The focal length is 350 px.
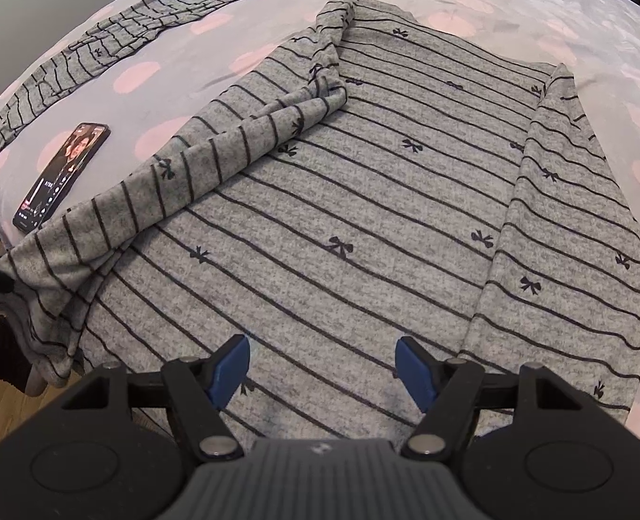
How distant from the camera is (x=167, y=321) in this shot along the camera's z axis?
0.768 feet

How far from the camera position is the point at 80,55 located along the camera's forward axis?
0.44 meters

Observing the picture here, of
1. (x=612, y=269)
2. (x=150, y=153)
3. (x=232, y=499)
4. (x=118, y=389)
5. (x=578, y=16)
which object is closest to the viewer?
(x=232, y=499)

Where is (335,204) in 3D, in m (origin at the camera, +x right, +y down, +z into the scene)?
(0.011, -0.042, 0.266)

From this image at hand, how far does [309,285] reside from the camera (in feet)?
0.78

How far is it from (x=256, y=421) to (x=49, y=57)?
0.87 metres

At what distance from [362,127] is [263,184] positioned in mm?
102

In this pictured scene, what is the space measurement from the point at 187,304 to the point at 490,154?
0.28 metres

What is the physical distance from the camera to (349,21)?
367mm

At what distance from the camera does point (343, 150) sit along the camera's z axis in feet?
0.94

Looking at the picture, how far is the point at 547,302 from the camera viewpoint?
0.696 ft

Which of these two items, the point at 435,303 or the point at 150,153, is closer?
the point at 435,303

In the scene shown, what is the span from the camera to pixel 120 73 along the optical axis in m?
0.41

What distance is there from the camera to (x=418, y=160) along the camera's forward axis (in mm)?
281

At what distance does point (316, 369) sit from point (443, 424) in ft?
0.52

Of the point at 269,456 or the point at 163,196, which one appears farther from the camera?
the point at 163,196

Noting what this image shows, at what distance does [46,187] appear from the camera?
12.23 inches

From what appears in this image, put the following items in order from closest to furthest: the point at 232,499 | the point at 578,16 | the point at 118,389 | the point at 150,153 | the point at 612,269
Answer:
the point at 232,499 < the point at 118,389 < the point at 612,269 < the point at 150,153 < the point at 578,16

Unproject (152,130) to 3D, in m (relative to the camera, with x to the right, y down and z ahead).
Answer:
(-0.179, -0.138, 0.332)

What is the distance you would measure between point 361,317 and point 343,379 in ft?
0.14

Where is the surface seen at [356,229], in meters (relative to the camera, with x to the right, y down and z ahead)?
(0.026, -0.022, 0.254)

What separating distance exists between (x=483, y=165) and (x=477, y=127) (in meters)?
0.05

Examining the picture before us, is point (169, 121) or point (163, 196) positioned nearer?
point (163, 196)
